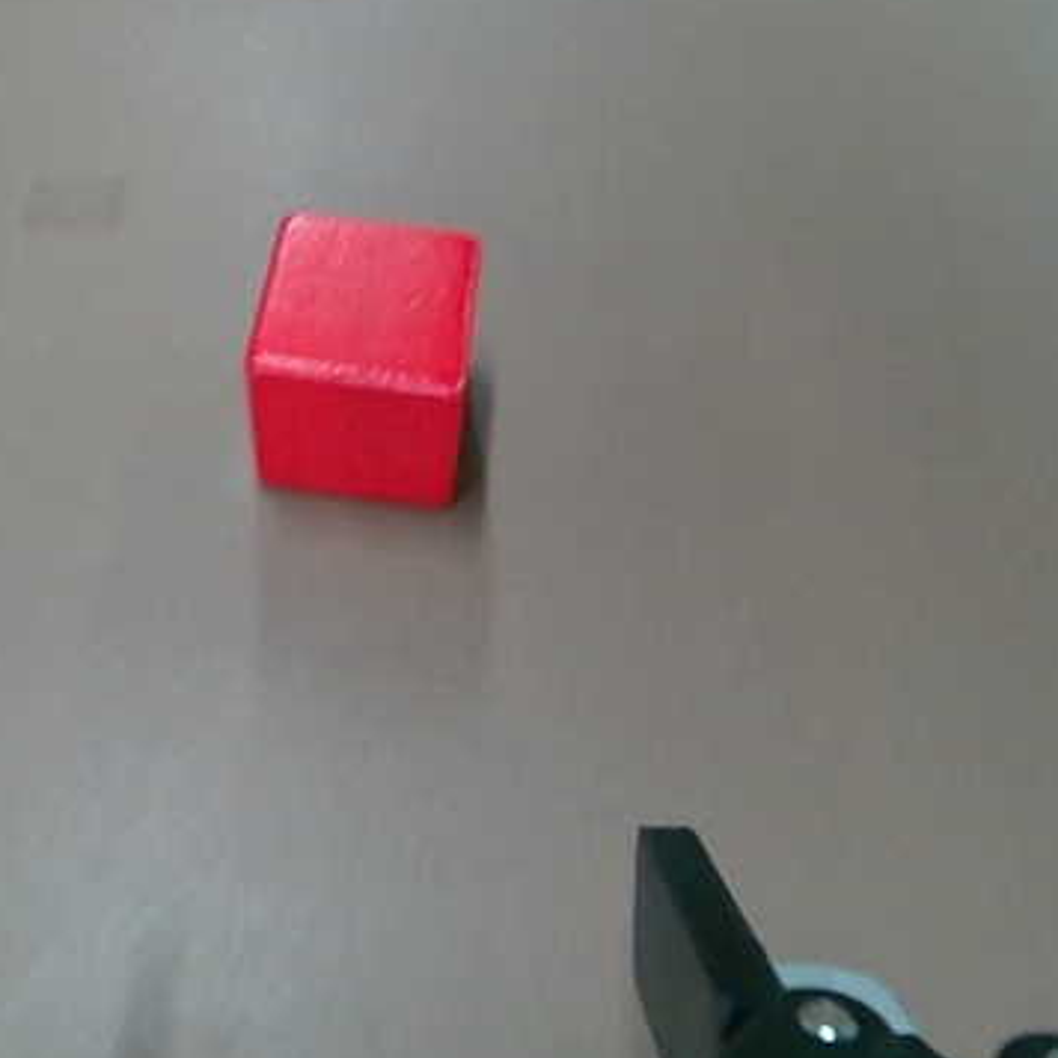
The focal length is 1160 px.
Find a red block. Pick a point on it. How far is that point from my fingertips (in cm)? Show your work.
Where the fingertips would meet: at (299, 855), depth ≈ 16.4 cm
Red block: at (367, 310), depth ≈ 26.4 cm
Ahead = object depth − fingertip depth = 26.4 − 16.4 = 10.0 cm
Right of the fingertips ≈ 0.9 cm
Down from the fingertips ≈ -8.7 cm
Straight-line distance = √(ahead² + right² + down²) = √(10.0² + 0.9² + (-8.7)²) = 13.3 cm
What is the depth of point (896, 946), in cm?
22.9
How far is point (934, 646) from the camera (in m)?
0.269
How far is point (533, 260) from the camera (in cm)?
34.2
